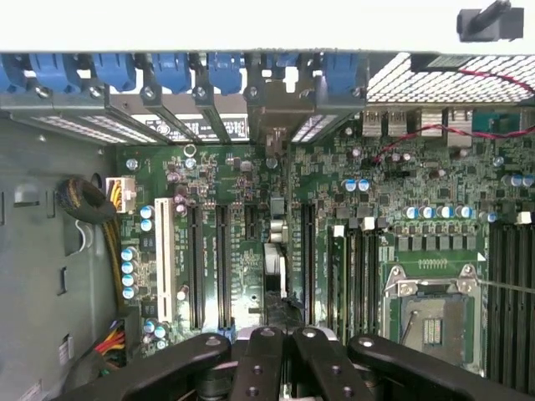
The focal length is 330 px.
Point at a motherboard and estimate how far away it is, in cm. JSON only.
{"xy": [378, 225], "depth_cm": 22.8}
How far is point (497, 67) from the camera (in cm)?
12.3
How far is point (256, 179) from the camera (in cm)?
24.0
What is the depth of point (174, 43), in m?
0.087
